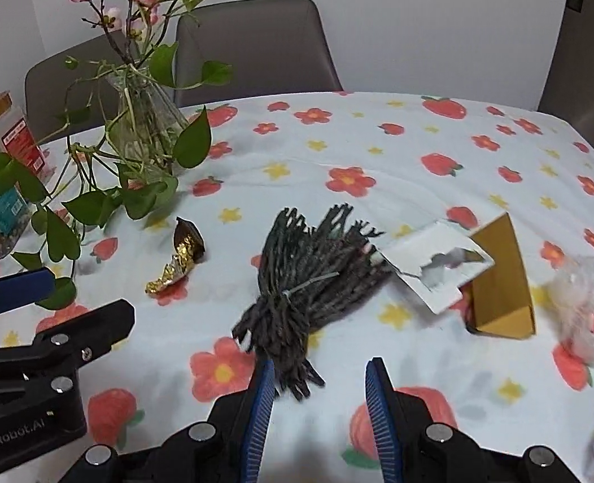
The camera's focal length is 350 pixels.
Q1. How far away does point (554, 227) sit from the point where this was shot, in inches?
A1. 12.3 in

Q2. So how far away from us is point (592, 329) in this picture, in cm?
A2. 18.8 cm

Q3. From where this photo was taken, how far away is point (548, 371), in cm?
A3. 20.6 cm

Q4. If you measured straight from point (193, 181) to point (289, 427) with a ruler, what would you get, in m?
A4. 0.293 m

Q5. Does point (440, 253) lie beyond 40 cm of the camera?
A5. no

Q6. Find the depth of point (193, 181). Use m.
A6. 0.391 m

